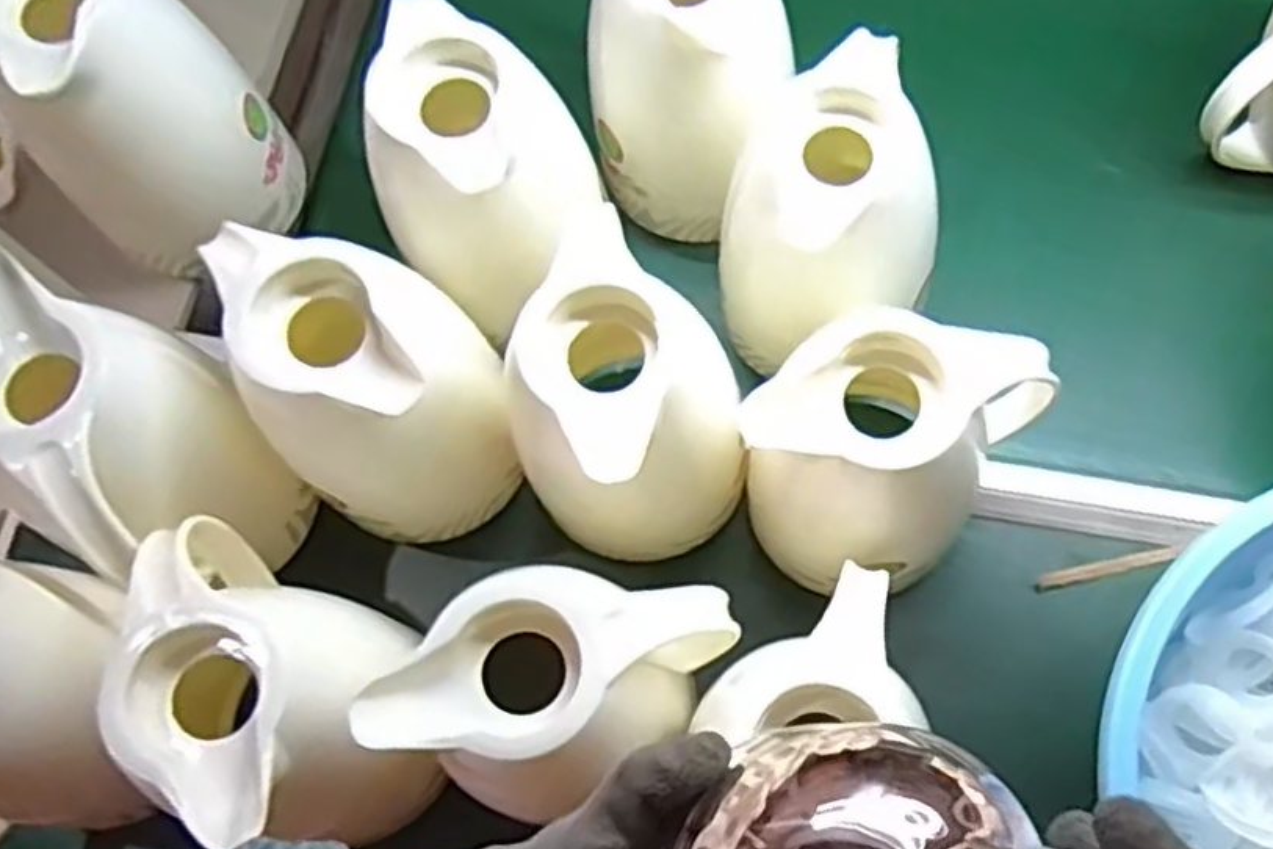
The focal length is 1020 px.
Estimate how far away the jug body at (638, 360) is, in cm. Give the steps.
Endpoints: (611, 205), (611, 560)
Actual size ~ 21.5 cm
Apparent size = 560 - 205 = 355 px
Depth = focal length * actual size / apparent size = 1020 * 21.5 / 355 = 61.8 cm
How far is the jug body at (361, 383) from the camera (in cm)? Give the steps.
Endpoints: (219, 231), (501, 510)
Actual size ~ 24.1 cm
Apparent size = sqrt((501 - 219)**2 + (510 - 231)**2) = 397 px
Depth = focal length * actual size / apparent size = 1020 * 24.1 / 397 = 61.9 cm
